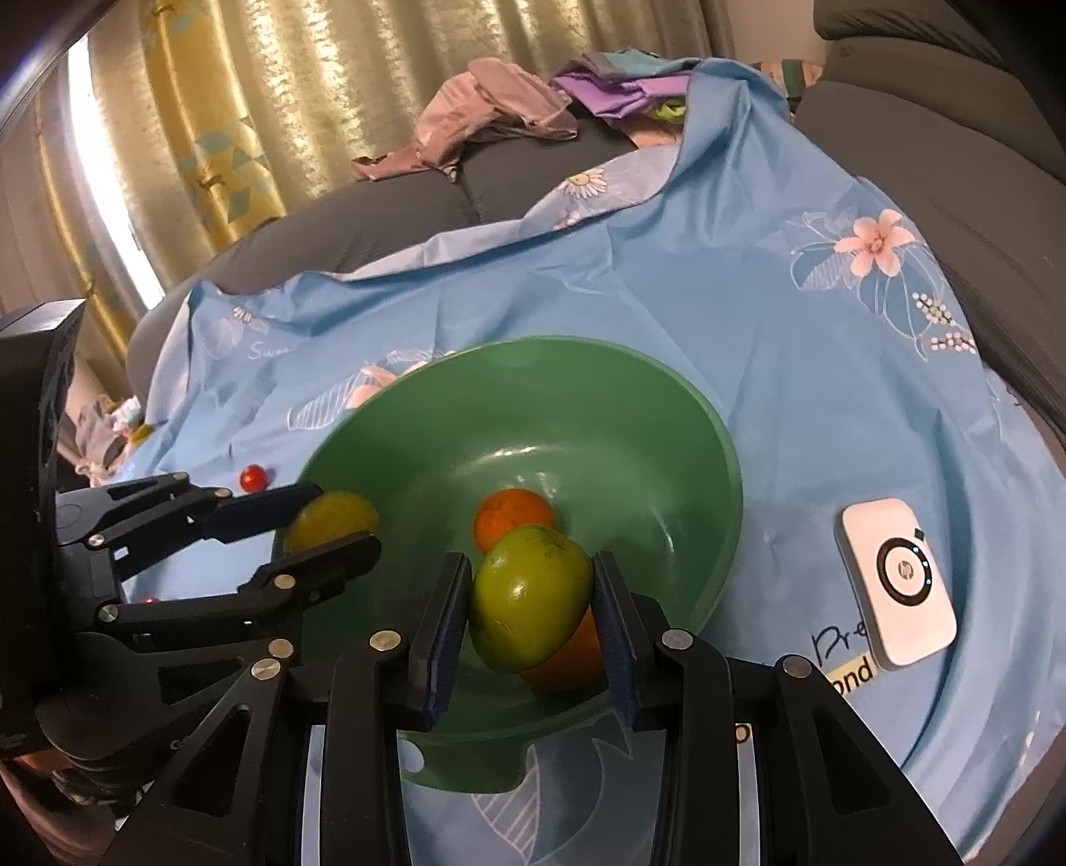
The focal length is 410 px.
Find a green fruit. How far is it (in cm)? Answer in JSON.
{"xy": [531, 597], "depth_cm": 9.9}
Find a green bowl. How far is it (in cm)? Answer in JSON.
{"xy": [590, 425], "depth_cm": 23.3}
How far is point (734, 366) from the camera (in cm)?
28.7
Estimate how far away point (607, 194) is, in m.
0.461
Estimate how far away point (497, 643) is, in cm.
10.1
